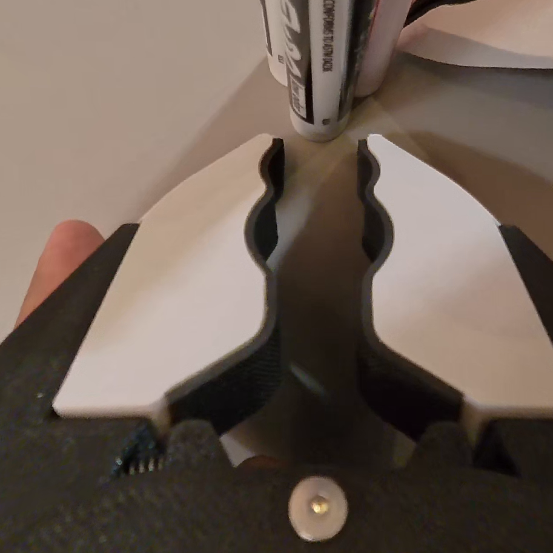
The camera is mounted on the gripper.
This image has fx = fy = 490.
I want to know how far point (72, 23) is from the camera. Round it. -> It's 0.15 m away.
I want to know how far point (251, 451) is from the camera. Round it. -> It's 0.15 m away.
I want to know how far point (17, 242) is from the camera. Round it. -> It's 0.15 m away.
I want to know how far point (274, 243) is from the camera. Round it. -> It's 0.11 m away.
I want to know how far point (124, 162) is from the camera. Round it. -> It's 0.15 m away.
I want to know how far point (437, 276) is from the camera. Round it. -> It's 0.08 m away.
